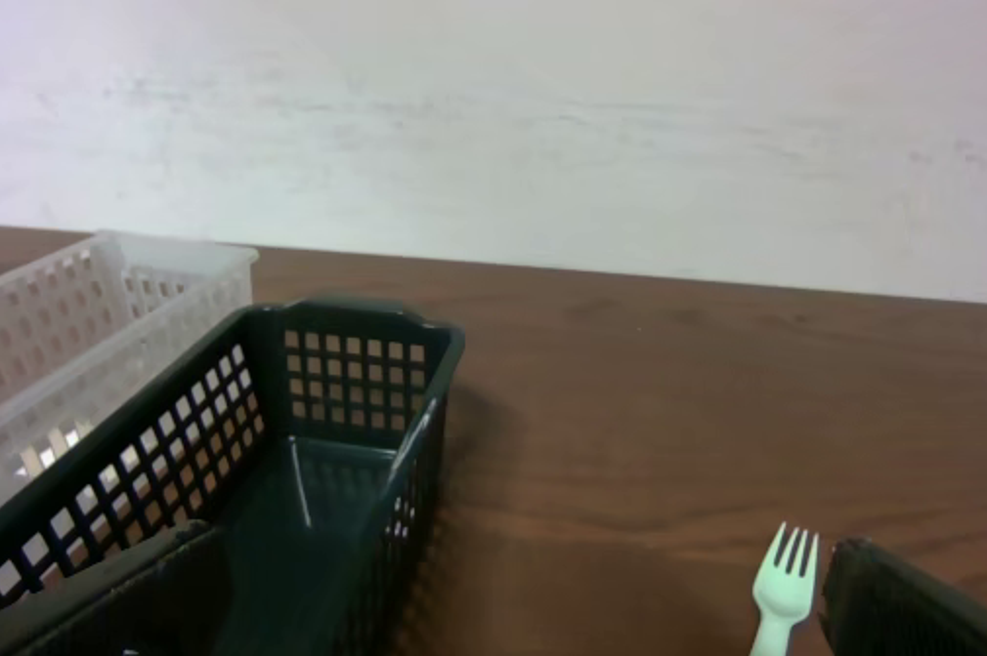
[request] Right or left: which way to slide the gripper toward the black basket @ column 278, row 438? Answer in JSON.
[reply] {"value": "left"}
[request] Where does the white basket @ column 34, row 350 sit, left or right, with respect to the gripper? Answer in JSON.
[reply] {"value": "left"}
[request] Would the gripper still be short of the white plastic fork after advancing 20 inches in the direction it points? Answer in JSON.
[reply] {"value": false}
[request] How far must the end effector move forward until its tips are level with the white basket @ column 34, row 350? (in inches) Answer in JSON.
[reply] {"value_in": 10.3}
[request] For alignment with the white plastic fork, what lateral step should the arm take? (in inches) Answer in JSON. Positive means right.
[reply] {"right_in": 5.1}
